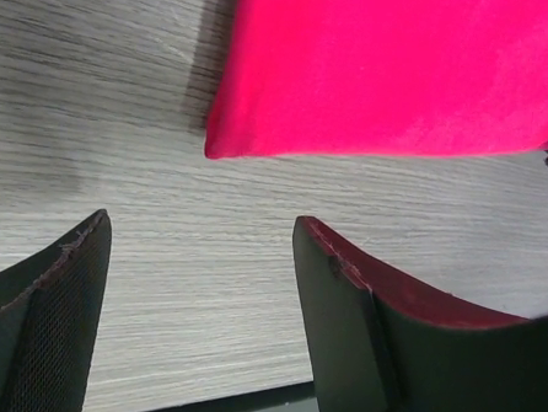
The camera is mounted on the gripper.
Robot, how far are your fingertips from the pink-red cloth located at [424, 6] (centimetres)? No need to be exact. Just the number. 10
